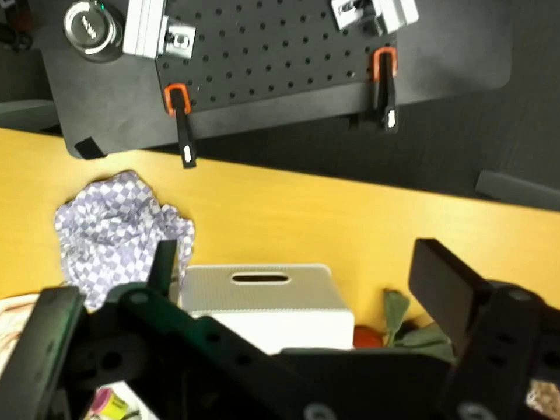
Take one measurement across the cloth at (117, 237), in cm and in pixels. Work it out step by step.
Real size ≈ 20.8 cm
Endpoints: (61, 257), (180, 216)
Size in the image = √((180 - 61)² + (257 - 216)²) = 126 px
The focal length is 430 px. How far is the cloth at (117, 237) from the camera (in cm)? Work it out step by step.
Depth = focal length · real size / size in the image = 430 · 20.8 / 126 = 71.0 cm
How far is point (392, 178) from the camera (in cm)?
155.6
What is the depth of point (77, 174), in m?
0.750
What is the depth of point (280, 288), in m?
0.726
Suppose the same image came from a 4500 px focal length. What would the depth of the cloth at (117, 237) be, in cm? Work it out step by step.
Depth = focal length · real size / size in the image = 4500 · 20.8 / 126 = 742.9 cm
